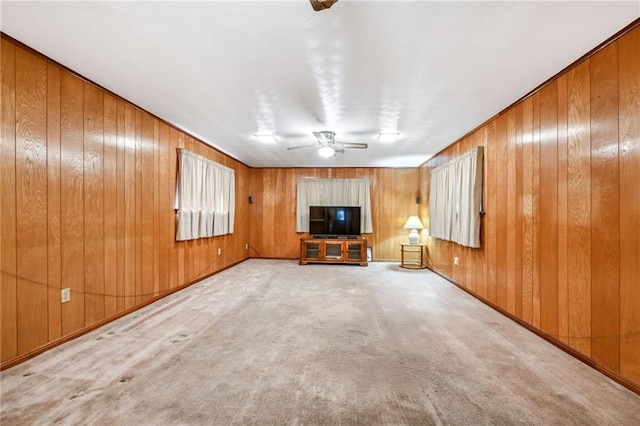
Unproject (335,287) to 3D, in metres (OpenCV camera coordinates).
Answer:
(0.25, 1.21, 4.58)

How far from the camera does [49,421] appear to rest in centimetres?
157

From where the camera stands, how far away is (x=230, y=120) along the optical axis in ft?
12.6

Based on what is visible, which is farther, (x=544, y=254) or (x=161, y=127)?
(x=161, y=127)

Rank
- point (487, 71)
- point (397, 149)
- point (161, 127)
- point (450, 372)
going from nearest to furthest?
1. point (450, 372)
2. point (487, 71)
3. point (161, 127)
4. point (397, 149)

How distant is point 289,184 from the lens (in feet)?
24.8

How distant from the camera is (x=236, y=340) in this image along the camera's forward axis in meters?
2.60

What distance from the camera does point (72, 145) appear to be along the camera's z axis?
8.54 feet

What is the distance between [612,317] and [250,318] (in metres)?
3.12

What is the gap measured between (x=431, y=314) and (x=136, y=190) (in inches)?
151

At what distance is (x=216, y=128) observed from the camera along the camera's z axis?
4.22m

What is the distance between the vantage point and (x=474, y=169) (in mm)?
4027

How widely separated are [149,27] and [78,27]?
508mm

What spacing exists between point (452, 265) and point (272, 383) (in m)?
4.04

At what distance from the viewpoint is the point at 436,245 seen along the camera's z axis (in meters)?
5.85

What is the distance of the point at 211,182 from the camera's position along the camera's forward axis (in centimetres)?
521

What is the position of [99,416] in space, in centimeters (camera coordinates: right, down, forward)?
(-127, 117, 162)

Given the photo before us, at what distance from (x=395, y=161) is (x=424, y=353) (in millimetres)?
4920

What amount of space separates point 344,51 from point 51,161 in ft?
8.61

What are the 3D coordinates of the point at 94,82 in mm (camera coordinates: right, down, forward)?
(-2225, -1288, 2781)

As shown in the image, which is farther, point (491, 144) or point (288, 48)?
point (491, 144)

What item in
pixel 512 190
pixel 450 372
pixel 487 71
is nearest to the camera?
pixel 450 372

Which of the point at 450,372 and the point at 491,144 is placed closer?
the point at 450,372
